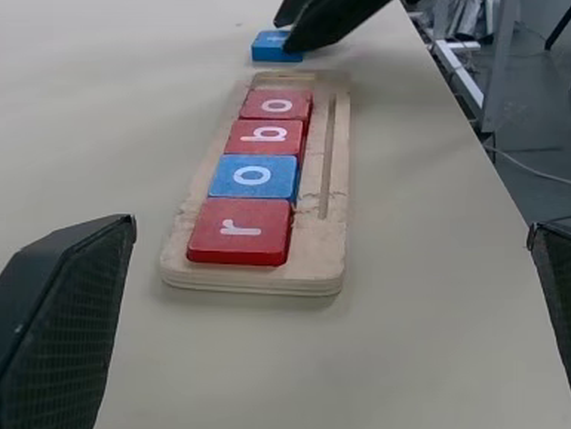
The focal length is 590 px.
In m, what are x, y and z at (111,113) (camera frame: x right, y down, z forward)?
(-0.086, -0.050, 0.287)

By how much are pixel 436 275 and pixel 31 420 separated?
0.145 metres

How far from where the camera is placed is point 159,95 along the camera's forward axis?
304mm

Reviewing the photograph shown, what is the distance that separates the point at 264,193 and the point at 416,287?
62mm

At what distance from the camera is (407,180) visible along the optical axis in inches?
9.14

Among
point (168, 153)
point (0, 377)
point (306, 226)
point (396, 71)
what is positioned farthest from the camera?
point (396, 71)

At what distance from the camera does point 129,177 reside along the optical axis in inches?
9.47

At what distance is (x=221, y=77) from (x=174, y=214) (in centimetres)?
12.5

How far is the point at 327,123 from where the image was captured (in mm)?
259

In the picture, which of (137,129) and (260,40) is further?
(260,40)

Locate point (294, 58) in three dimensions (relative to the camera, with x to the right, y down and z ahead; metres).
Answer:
(0.005, -0.089, 0.328)

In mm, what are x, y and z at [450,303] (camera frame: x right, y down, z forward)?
(50, 27, 176)

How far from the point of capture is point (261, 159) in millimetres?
226

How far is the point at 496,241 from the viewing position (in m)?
0.200

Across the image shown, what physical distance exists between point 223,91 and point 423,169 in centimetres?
12.1

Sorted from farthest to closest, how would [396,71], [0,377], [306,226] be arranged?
[396,71] → [306,226] → [0,377]

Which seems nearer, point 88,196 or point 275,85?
point 88,196

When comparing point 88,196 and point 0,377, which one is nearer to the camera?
point 0,377

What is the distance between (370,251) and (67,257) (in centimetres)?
13.4

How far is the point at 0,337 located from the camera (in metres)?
0.063

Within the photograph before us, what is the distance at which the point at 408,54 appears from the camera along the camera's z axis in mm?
328

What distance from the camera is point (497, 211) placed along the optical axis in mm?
214

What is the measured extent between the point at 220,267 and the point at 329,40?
18.9 centimetres
